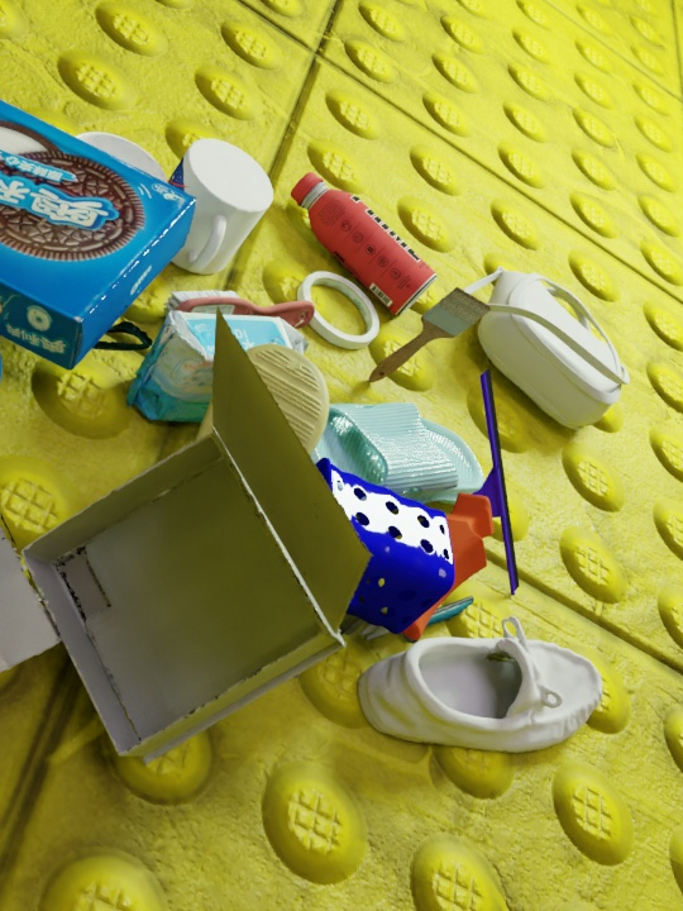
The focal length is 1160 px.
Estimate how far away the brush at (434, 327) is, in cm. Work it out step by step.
Edges: (368, 382), (476, 298)
Real size across the view ~ 13.1 cm
Apparent size = sqrt((476 - 368)**2 + (382 - 298)**2) = 137 px
Distance from the camera = focal length * real size / apparent size = 1160 * 13.1 / 137 = 110.9 cm
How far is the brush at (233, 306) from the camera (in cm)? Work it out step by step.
Edges: (170, 299), (314, 315)
Real size across the view ~ 13.6 cm
Apparent size = sqrt((314 - 170)**2 + (315 - 299)**2) = 145 px
Distance from the camera = focal length * real size / apparent size = 1160 * 13.6 / 145 = 108.8 cm
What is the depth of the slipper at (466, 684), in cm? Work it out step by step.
Edges: (370, 724), (594, 665)
Real size across the view ~ 19.2 cm
Apparent size = sqrt((594 - 370)**2 + (724 - 665)**2) = 232 px
Distance from the camera = focal length * real size / apparent size = 1160 * 19.2 / 232 = 96.0 cm
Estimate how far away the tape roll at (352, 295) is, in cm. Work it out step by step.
Edges: (303, 278), (371, 342)
Real size across the view ~ 9.5 cm
Apparent size = sqrt((371 - 303)**2 + (342 - 278)**2) = 93 px
Distance from the camera = focal length * real size / apparent size = 1160 * 9.5 / 93 = 118.5 cm
